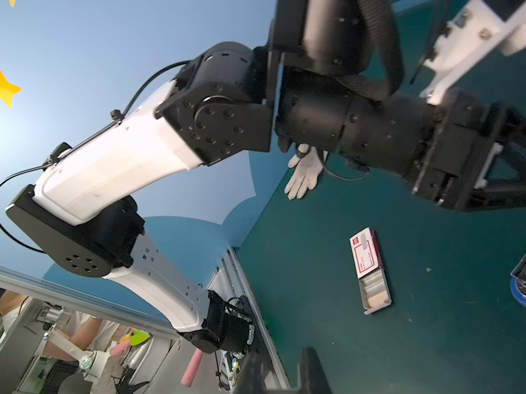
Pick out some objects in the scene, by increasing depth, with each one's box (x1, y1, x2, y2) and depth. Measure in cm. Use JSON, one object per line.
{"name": "small staple box", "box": [350, 227, 392, 315], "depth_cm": 40.7}
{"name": "white glove", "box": [284, 144, 323, 200], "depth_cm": 70.7}

